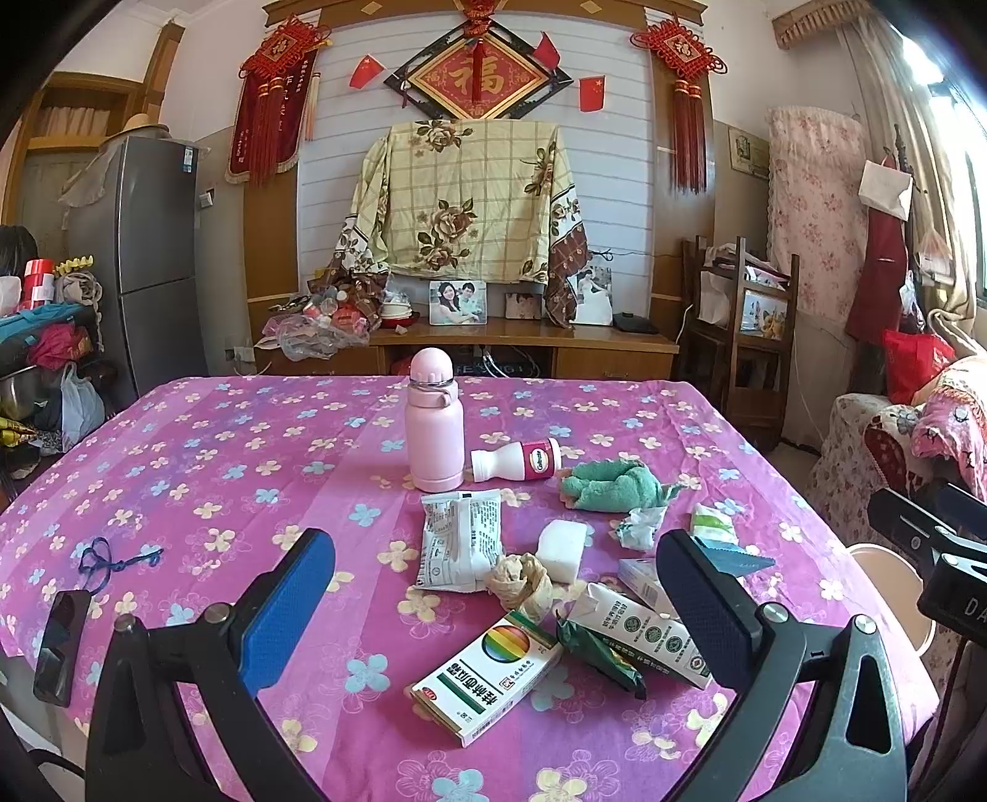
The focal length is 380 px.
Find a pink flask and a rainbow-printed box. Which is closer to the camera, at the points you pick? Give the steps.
Pink flask: at (433, 413), depth ≈ 40.8 cm
Rainbow-printed box: at (467, 694), depth ≈ 19.7 cm
Comparison: 19.7 < 40.8
Answer: rainbow-printed box
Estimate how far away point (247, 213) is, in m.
1.431
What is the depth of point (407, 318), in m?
1.531
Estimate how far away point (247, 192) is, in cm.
137.8
